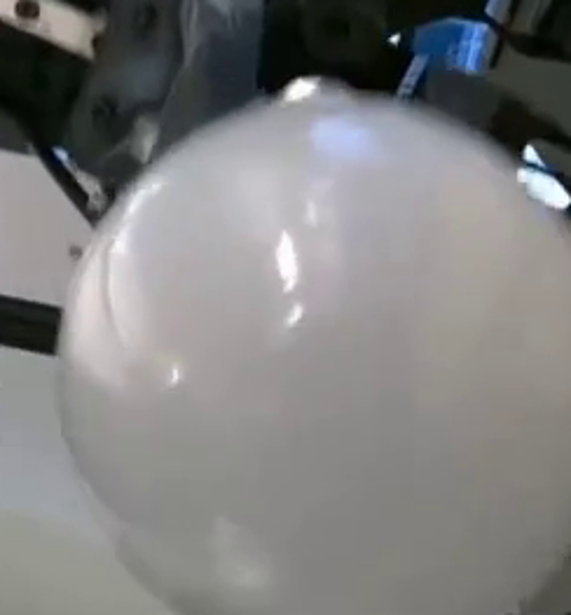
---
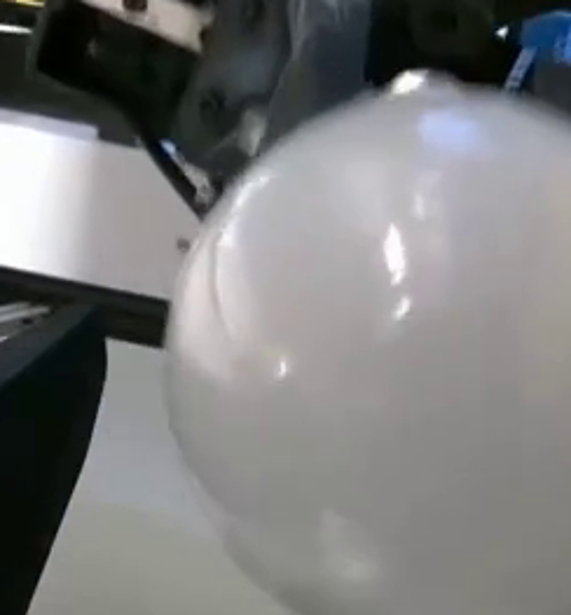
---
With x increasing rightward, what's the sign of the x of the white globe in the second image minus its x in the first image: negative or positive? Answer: Positive.
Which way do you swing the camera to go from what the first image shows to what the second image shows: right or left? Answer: Left.
